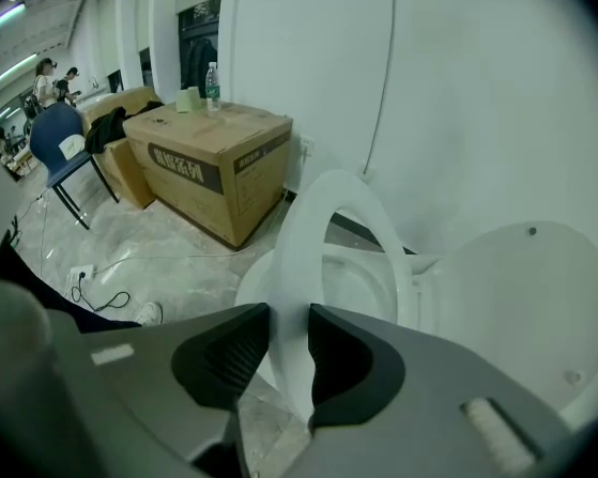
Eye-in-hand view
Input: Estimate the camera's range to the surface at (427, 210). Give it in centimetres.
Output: I'd estimate 71.3cm.
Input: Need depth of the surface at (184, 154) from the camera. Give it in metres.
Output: 0.397m from the camera.
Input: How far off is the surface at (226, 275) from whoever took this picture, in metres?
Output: Close to 0.729m.
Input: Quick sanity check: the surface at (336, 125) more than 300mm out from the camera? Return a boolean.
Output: true
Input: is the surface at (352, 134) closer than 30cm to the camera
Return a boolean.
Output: false
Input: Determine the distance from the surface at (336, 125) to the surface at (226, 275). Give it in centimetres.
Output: Somewhere around 87.8cm.
